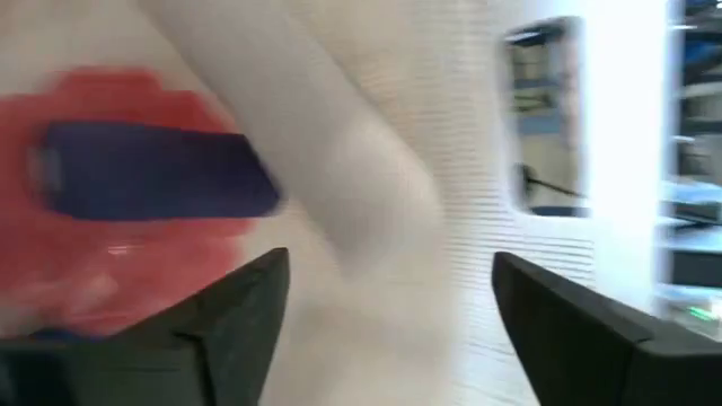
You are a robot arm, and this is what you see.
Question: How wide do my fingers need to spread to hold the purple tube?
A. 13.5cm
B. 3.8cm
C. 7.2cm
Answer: B. 3.8cm

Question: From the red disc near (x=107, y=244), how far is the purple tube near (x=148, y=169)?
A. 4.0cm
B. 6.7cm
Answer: A. 4.0cm

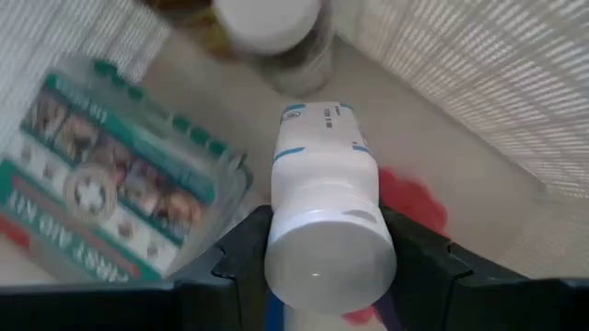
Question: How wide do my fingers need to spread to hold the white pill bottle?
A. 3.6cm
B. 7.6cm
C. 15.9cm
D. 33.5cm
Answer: A. 3.6cm

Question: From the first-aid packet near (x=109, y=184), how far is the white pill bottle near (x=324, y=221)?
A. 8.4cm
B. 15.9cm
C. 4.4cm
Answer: B. 15.9cm

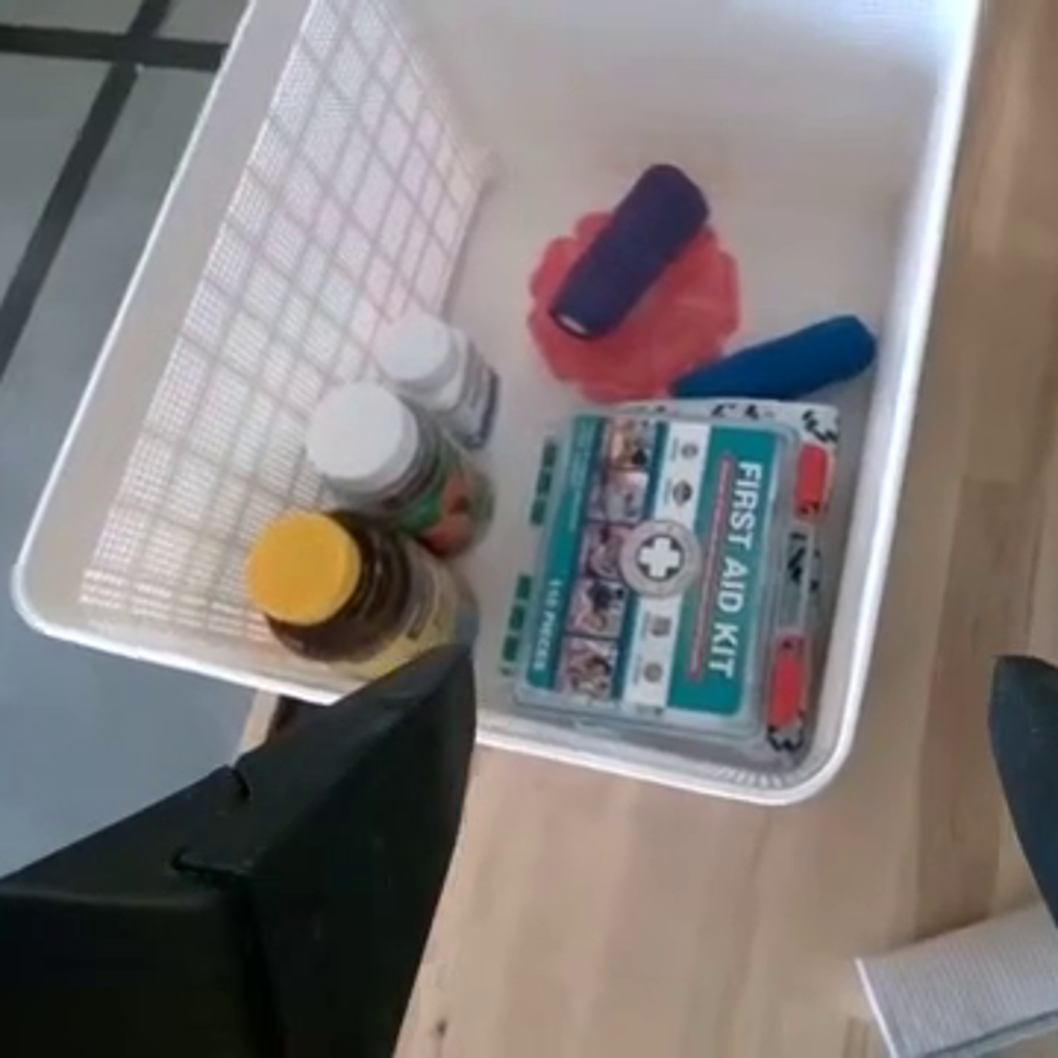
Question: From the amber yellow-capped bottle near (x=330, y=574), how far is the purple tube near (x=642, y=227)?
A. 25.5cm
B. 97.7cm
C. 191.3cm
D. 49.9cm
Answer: A. 25.5cm

